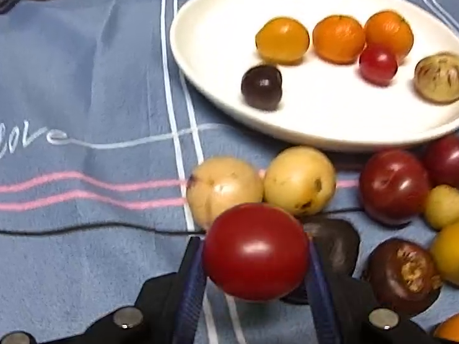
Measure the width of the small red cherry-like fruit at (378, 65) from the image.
3.0 centimeters wide.

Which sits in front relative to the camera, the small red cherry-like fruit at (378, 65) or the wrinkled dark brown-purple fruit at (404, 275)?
It's the wrinkled dark brown-purple fruit.

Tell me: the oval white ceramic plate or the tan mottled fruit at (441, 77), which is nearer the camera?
The tan mottled fruit sits closer.

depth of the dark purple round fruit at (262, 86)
It's 24.4 centimeters away.

